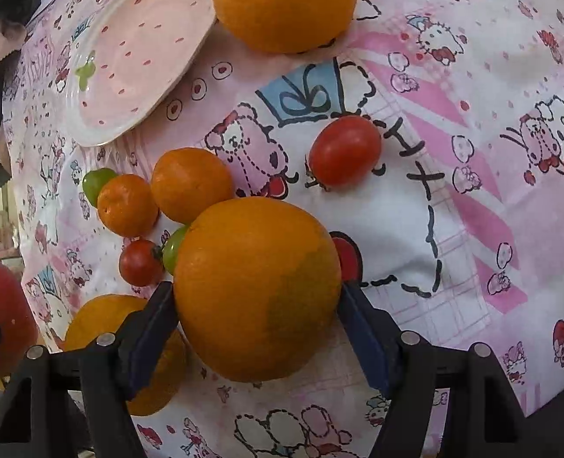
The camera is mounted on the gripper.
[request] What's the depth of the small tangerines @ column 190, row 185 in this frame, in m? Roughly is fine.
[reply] 0.13 metres
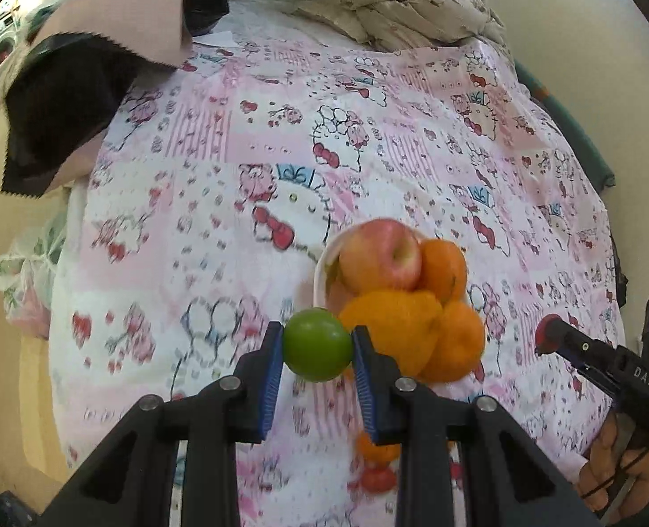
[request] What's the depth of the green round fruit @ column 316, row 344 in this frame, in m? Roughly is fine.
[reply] 0.11 metres
